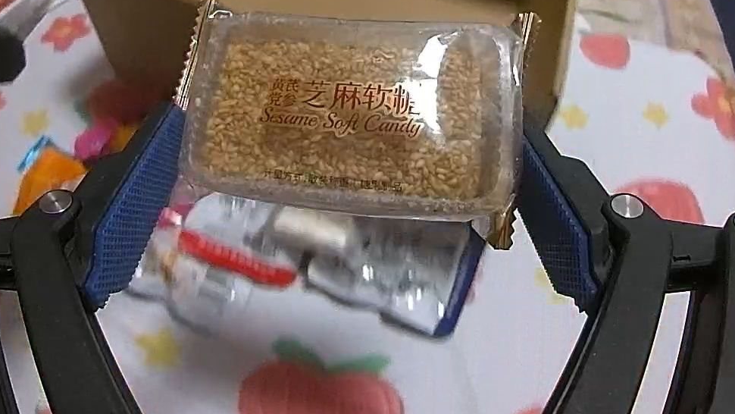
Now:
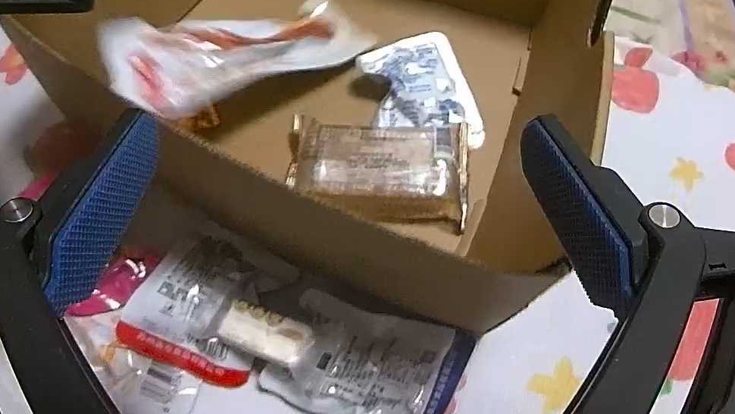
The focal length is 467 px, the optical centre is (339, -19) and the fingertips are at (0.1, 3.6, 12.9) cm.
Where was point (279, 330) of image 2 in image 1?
[327, 218]
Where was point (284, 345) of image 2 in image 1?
[333, 228]
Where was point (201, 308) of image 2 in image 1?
[257, 211]
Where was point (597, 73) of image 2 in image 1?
[563, 18]
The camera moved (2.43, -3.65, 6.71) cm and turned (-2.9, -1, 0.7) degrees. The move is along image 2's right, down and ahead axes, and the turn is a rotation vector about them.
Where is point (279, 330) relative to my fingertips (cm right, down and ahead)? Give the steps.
Same point in image 1: (327, 218)
Lens distortion: too large to triangulate
Depth ≈ 15.5 cm
Right of the camera ≈ -2.5 cm
Down from the camera ≈ 14.7 cm
From the fingertips = (right, down, depth) - fingertips = (-2.5, 14.7, 15.5) - (0.1, 3.6, 12.9) = (-2.6, 11.1, 2.6) cm
Between the fingers? no
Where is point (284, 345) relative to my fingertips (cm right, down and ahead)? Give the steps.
Same point in image 1: (333, 228)
Lens distortion: too large to triangulate
Depth ≈ 14.9 cm
Right of the camera ≈ -2.3 cm
Down from the camera ≈ 15.1 cm
From the fingertips = (right, down, depth) - fingertips = (-2.3, 15.1, 14.9) - (0.1, 3.6, 12.9) = (-2.4, 11.5, 2.0) cm
Between the fingers? no
